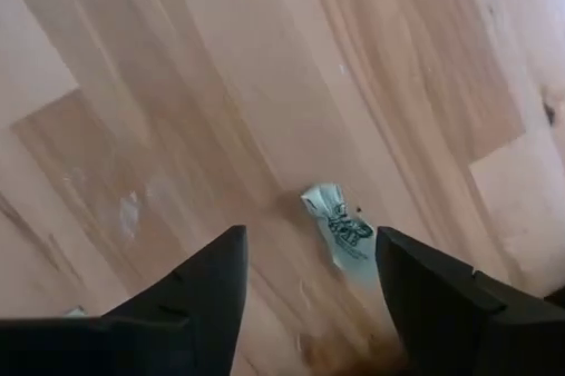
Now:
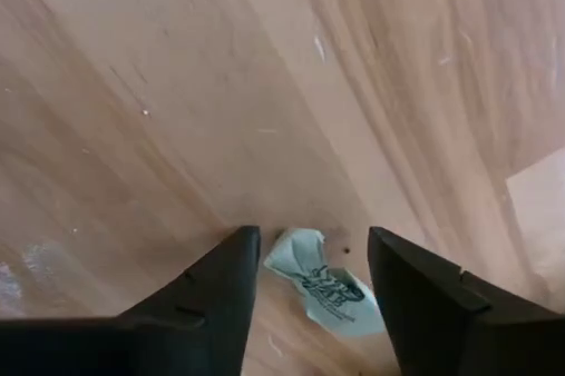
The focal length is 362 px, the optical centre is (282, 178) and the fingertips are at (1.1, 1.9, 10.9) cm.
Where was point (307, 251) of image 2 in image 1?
[331, 196]
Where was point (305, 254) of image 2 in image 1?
[330, 198]
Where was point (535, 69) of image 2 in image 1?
[474, 88]
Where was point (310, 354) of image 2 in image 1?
[331, 307]
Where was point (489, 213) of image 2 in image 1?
[461, 192]
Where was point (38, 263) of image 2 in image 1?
[155, 195]
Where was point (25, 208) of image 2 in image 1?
[158, 154]
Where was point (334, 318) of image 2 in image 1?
[352, 260]
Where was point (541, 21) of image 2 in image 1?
[471, 57]
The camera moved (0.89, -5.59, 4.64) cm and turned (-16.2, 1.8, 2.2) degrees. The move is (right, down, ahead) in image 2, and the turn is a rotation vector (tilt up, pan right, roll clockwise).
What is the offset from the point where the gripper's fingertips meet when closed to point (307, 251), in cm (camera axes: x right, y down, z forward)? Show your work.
Same point in image 1: (331, 196)
Lens distortion: small
With the camera's turn undone = (331, 196) rotated by (16.2, -1.8, -2.2) degrees = (319, 90)
Disparity in y = 90 - 251 = -161 px
Pixels from centre = 90 - 178 = -88 px
Depth = (focal length * move down - pixels from centre * move ahead) / disparity = (362 * (-5.59) - (-88) * 4.64) / (-161) = (-2023.58 - (-408.32)) / (-161) = -1615.26 / (-161) = 10.0 cm
Right of the camera = (x - centre x) * depth / focal length = (307 - 282) * 10.0 / 362 = 0.7 cm
Down from the camera = (y - centre y) * depth / focal length = (251 - 178) * 10.0 / 362 = 2.0 cm
From the fingertips = (right, down, depth) - fingertips = (0.7, 2.0, 10.0) - (1.1, 1.9, 10.9) = (-0.4, 0.1, -0.9) cm
Between the fingers? yes
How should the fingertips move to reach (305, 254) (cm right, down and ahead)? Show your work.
Same point in image 1: (330, 198)
Lens distortion: small
With the camera's turn undone = (330, 198) rotated by (16.2, -1.8, -2.2) degrees = (318, 93)
Disparity in y = 93 - 254 = -161 px
Pixels from centre = 93 - 178 = -85 px
Depth = (focal length * move down - pixels from centre * move ahead) / disparity = (362 * (-5.59) - (-85) * 4.64) / (-161) = (-2023.58 - (-394.4)) / (-161) = -1629.18 / (-161) = 10.1 cm
Right of the camera = (x - centre x) * depth / focal length = (305 - 282) * 10.1 / 362 = 0.6 cm
Down from the camera = (y - centre y) * depth / focal length = (254 - 178) * 10.1 / 362 = 2.1 cm
From the fingertips = (right, down, depth) - fingertips = (0.6, 2.1, 10.1) - (1.1, 1.9, 10.9) = (-0.5, 0.2, -0.8) cm
Between the fingers? yes
